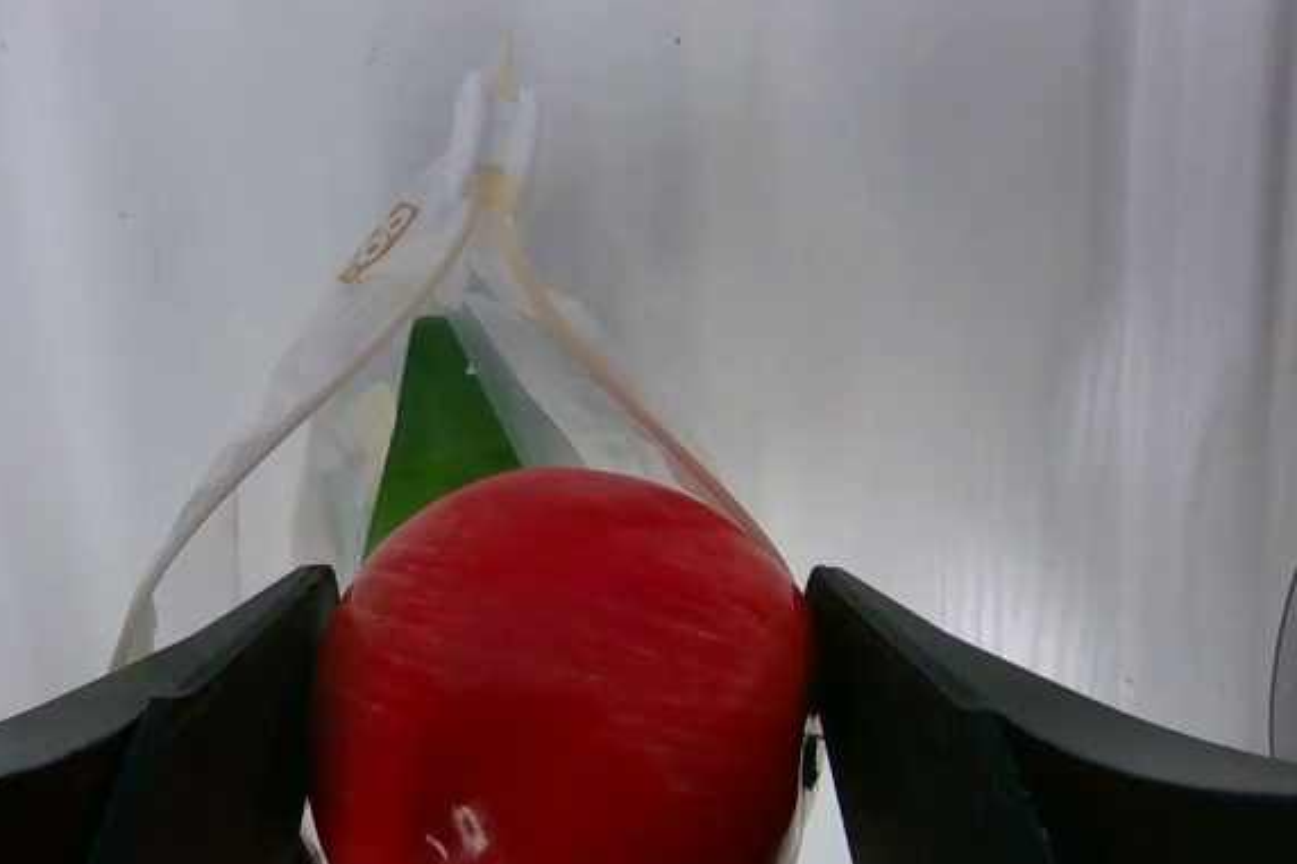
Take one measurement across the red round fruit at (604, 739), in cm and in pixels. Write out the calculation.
Physical span ≈ 6.4 cm
Opposite edges: (314, 702), (797, 765)
Span in pixels = √((797 - 314)² + (765 - 702)²) = 487 px
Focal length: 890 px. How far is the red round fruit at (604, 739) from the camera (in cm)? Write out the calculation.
Depth = focal length · physical span / span in pixels = 890 · 6.4 / 487 = 11.7 cm
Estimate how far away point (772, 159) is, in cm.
29.4
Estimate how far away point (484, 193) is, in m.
0.33
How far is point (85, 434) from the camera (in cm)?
46.2
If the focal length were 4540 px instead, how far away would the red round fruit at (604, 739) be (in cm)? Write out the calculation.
Depth = focal length · physical span / span in pixels = 4540 · 6.4 / 487 = 59.7 cm
